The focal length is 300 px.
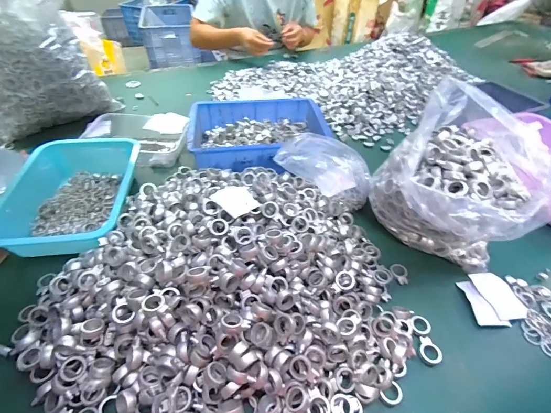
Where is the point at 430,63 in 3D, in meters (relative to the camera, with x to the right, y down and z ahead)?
(0.491, -0.454, 0.958)

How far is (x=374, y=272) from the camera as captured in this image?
18.77 inches

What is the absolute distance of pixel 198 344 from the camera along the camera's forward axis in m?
0.354

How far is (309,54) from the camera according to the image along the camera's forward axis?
3.902 ft

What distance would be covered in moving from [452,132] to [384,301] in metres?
0.299

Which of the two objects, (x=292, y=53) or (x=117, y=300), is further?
(x=292, y=53)

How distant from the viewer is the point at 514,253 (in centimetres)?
53.4

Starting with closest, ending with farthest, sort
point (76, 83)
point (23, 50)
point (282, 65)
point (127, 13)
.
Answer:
1. point (23, 50)
2. point (76, 83)
3. point (282, 65)
4. point (127, 13)

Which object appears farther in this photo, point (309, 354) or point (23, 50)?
point (23, 50)

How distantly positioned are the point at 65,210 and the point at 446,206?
0.623 meters

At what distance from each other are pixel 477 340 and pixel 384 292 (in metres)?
0.132

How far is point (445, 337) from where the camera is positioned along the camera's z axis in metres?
0.419

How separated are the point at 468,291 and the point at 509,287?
66 mm

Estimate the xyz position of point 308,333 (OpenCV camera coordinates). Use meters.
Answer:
(0.040, 0.157, 0.374)

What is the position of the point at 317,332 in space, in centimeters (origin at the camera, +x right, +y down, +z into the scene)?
(5.3, 15.8, 38.0)

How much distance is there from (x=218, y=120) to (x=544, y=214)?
638 mm

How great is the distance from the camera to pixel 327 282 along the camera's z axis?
42.6 centimetres

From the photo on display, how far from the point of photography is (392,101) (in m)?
0.839

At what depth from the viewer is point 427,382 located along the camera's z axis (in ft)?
1.241

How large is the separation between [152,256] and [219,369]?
176mm

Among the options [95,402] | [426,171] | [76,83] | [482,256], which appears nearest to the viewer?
[95,402]

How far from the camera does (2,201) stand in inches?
19.53
